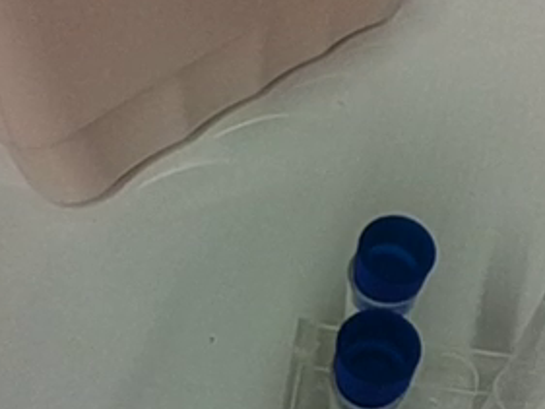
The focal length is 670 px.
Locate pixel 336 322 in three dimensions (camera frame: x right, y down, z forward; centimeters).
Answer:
(1.9, 3.5, 19.3)

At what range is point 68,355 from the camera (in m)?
0.19

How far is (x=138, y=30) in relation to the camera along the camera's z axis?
0.565ft

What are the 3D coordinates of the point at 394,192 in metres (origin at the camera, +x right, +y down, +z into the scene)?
(0.041, -0.004, 0.221)

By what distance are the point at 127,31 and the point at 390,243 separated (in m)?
0.10

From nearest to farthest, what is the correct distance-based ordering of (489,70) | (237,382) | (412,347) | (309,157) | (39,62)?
(412,347) → (39,62) → (237,382) → (309,157) → (489,70)

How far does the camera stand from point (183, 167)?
0.752 ft

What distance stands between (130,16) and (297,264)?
8.9 cm

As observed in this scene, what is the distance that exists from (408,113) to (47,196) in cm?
13.2

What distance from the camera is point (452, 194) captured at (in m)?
0.22

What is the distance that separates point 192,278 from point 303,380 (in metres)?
0.05

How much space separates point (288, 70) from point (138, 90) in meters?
0.07

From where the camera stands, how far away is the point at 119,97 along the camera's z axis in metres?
0.19

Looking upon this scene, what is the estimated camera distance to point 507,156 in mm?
230

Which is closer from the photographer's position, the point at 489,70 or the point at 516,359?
the point at 516,359

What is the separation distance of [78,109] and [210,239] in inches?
2.36

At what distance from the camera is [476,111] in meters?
0.24

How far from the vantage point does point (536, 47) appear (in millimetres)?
267

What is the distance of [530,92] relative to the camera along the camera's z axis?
250mm

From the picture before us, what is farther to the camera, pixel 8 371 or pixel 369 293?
pixel 8 371

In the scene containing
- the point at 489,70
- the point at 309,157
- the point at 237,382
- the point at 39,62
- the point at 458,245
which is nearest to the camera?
the point at 39,62

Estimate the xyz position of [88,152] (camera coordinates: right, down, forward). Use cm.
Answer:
(-5.6, -1.6, 19.7)

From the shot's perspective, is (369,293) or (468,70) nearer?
(369,293)
